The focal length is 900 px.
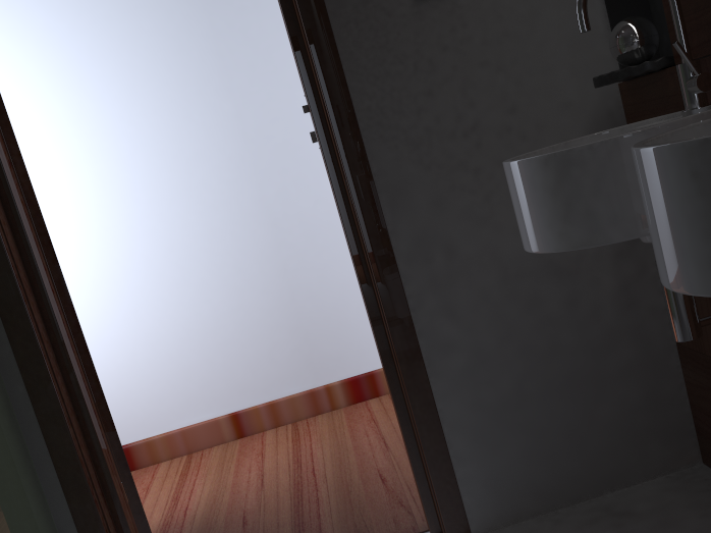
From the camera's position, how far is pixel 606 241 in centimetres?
145

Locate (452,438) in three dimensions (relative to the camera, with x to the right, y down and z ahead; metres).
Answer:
(0.23, 0.41, 2.12)

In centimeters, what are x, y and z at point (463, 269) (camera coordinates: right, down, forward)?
(25, 1, 209)

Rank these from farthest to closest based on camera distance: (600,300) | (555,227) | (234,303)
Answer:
(234,303) > (600,300) > (555,227)

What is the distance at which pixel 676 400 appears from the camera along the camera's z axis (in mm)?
2156

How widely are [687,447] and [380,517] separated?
32.7 inches

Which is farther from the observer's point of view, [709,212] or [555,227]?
[555,227]

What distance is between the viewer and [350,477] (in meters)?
2.82

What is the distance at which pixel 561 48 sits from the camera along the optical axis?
6.76 ft

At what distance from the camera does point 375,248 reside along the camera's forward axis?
2065mm

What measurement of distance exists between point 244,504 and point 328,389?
892 mm

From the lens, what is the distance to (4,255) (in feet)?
6.59

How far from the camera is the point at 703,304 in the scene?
1926mm

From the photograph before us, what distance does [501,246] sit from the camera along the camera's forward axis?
2089mm

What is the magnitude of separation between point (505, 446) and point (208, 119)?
77.9 inches

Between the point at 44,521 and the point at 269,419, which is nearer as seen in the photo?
the point at 44,521

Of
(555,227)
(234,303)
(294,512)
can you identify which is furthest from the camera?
(234,303)

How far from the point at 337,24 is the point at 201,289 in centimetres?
181

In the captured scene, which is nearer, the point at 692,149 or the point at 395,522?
the point at 692,149

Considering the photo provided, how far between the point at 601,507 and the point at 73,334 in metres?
1.33

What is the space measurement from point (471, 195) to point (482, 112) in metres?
0.19

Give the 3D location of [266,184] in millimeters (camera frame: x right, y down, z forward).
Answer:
(-348, -319, 3608)

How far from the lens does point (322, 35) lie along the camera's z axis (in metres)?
2.02
